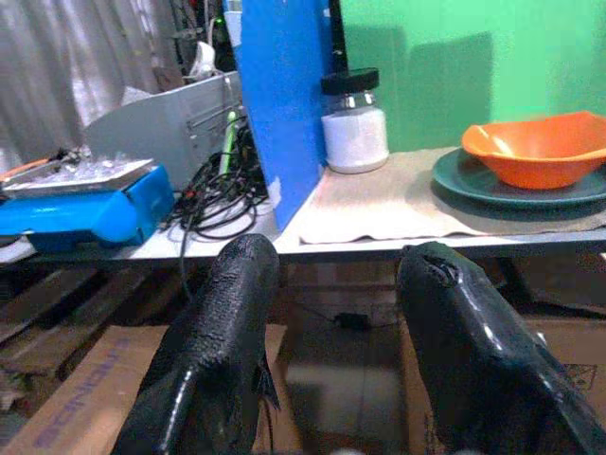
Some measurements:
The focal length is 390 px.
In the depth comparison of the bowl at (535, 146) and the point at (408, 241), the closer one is the point at (408, 241).
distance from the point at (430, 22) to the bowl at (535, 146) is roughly 25.9 centimetres
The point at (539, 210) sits 43.2 centimetres from the camera.
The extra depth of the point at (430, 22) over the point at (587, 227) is 22.1 centimetres.
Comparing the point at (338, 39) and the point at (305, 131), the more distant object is the point at (338, 39).
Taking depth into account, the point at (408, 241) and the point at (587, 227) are 17.9 centimetres apart.
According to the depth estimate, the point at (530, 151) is 54.1 centimetres from the camera.
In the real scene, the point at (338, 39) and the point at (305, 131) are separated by 22.6 centimetres, point to point.
